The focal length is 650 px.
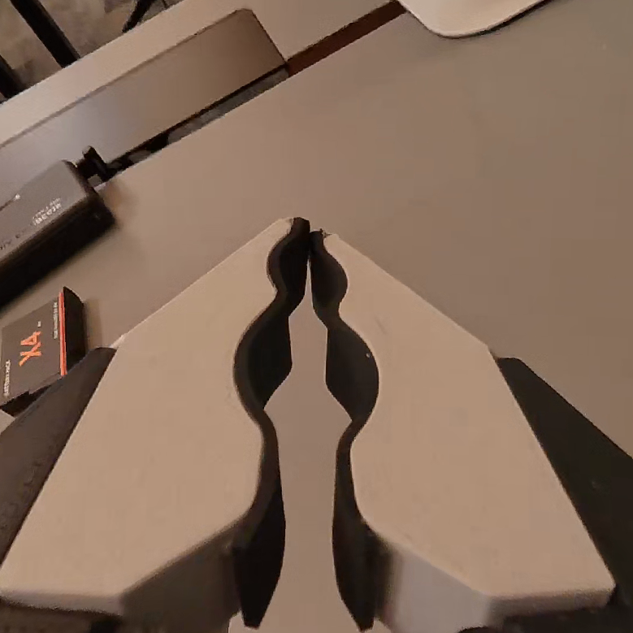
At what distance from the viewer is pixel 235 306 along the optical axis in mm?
106

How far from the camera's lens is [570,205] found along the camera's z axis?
0.831 ft

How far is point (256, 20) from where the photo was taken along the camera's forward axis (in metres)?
0.439

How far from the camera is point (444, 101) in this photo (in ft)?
1.041

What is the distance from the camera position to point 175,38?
1.532 feet

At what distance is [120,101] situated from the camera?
1.446 ft

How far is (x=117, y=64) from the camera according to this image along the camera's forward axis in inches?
18.86

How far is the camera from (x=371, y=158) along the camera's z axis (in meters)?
0.312

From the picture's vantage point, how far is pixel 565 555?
0.227 ft
